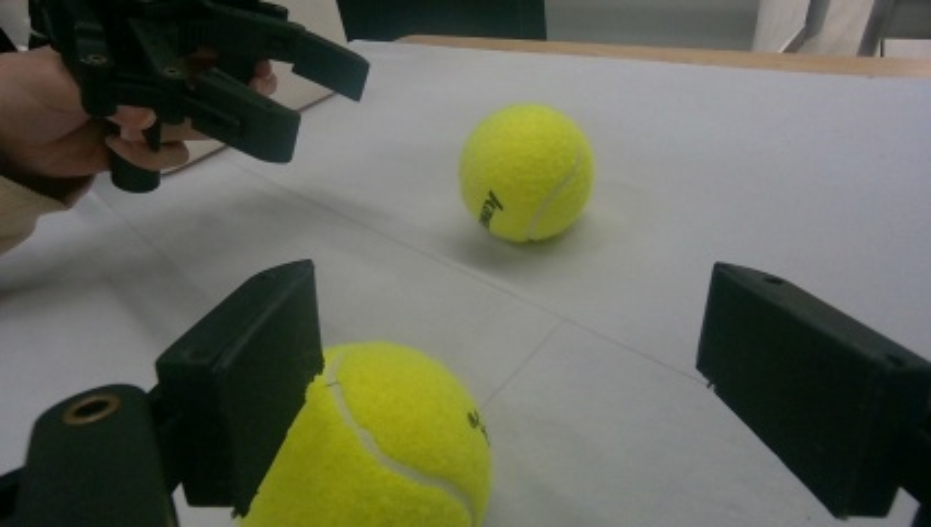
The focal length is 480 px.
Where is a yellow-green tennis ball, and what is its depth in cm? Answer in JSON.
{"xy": [525, 161], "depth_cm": 20.9}
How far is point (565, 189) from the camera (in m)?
0.217
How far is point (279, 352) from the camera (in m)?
0.078
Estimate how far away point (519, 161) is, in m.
0.210
